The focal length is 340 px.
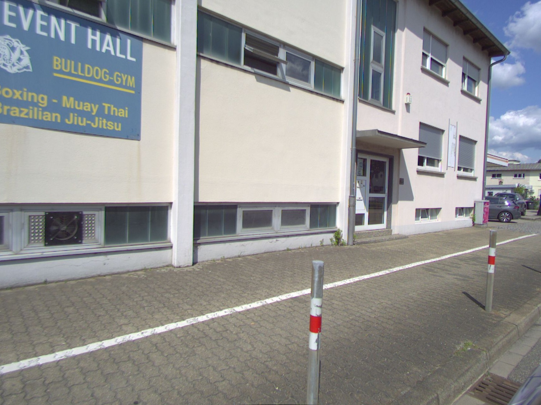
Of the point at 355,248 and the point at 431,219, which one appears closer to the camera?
the point at 355,248

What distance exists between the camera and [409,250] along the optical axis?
776 cm

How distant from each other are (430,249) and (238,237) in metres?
4.72

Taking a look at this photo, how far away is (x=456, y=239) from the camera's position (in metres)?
9.79

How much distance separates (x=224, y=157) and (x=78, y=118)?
234cm

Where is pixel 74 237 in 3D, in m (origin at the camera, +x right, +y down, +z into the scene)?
(-2.67, 0.46, 4.67)

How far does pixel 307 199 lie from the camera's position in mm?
7515

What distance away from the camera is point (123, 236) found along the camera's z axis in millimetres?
5065

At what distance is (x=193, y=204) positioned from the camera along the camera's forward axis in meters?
5.84

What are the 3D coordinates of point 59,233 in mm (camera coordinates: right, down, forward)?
(-2912, 417, 4743)

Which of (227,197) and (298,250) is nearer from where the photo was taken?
(227,197)

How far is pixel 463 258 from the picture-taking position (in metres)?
7.05

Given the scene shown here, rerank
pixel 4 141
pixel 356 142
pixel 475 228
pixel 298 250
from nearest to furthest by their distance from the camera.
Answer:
pixel 4 141
pixel 298 250
pixel 356 142
pixel 475 228

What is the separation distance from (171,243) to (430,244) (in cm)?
673

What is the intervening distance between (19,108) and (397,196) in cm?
912

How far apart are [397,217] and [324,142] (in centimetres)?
390

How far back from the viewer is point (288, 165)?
7.11 metres

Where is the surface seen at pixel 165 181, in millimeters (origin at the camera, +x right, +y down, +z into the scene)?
(-1687, -324, 5457)

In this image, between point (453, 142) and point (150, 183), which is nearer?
point (150, 183)

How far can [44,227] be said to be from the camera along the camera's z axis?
4.46 m

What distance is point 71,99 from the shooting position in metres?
4.53

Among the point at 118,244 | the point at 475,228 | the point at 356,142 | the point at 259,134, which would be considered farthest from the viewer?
the point at 475,228

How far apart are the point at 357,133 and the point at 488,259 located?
3936 mm
